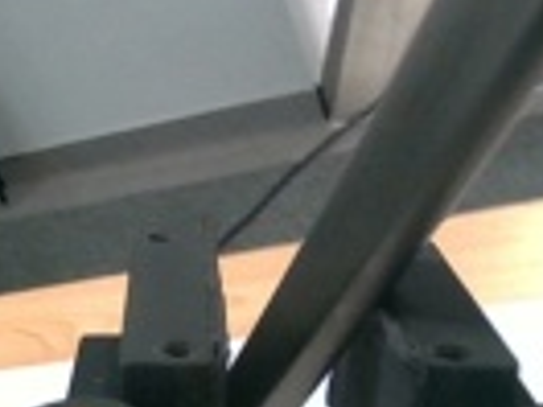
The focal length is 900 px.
Operator: Please give distance of the surface at [162, 191] from the surface at [528, 355]. (in cm)
Robot: 154.0
Operator: what's the real distance the surface at [327, 322] to the surface at [92, 26]
(in cm)
Robot: 176.2
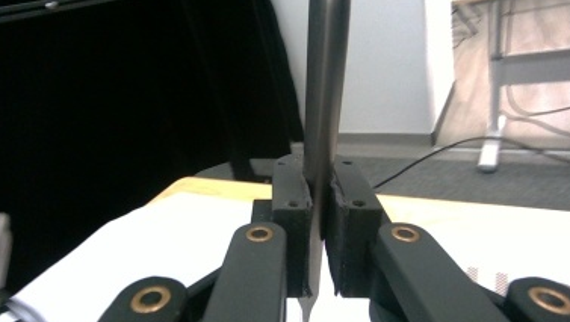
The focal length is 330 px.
Operator: Please give distance of the surface at [365, 27] from the surface at [478, 97]. (in cm)
Robot: 96.9
Operator: what's the real distance the surface at [445, 209] to the surface at [285, 142]
(in cm)
Robot: 116.8
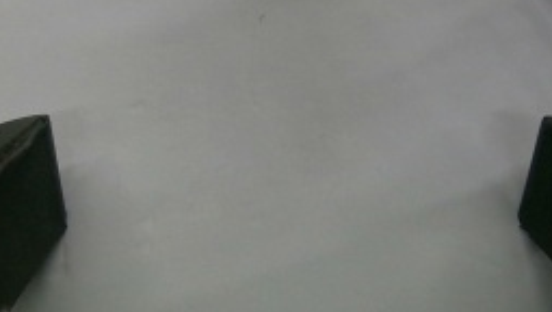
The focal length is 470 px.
Operator: Please give distance of the surface at [219, 135] from the surface at [295, 310]. (in cm)
Robot: 5.0
Operator: what's the real distance the surface at [531, 191] to the surface at [143, 172]
(in cm)
Robot: 9.2
